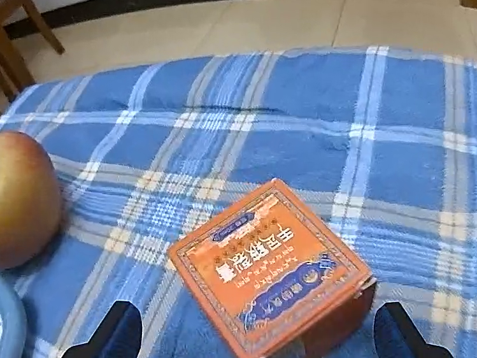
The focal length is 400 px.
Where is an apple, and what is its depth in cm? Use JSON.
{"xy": [2, 195], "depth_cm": 15.2}
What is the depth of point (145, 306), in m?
0.160
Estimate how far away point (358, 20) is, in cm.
130.9
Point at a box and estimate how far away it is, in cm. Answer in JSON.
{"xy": [282, 290], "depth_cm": 10.6}
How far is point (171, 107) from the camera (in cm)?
23.9
